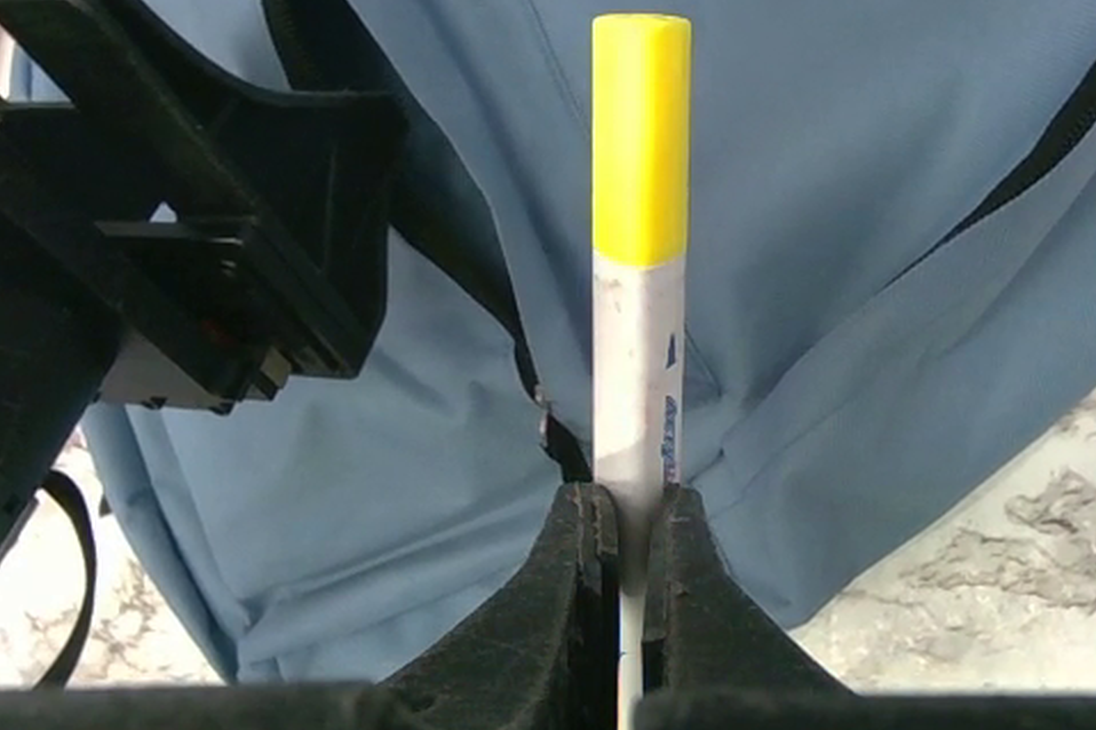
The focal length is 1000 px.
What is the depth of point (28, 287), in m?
0.181
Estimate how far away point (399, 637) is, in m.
0.346
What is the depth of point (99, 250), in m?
0.183
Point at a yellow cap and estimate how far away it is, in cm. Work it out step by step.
Position in the image: (641, 44)
Endpoints: (637, 264), (642, 14)
Apparent span = sqrt((642 - 637)**2 + (264 - 14)**2) = 250 px
Real span ~ 3.0 cm
Depth = focal length * real span / apparent span = 1000 * 3.0 / 250 = 12.0 cm
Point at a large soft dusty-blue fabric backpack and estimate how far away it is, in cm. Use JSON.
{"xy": [991, 3], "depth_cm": 24.6}
